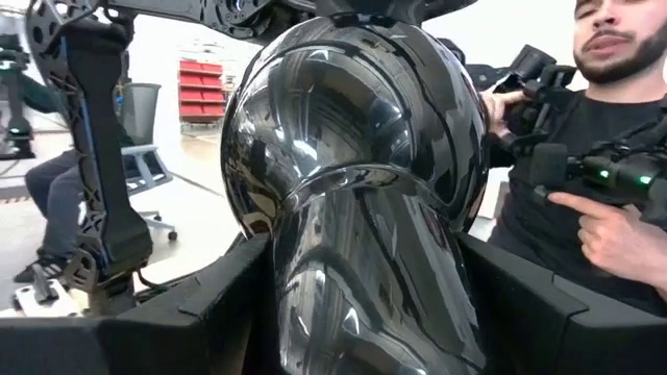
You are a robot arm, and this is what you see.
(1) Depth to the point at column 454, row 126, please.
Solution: It's 4.1 in away.
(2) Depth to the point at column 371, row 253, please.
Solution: It's 3.0 in away.
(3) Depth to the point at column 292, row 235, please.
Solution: It's 3.3 in away.
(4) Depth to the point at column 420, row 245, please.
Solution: It's 3.1 in away.
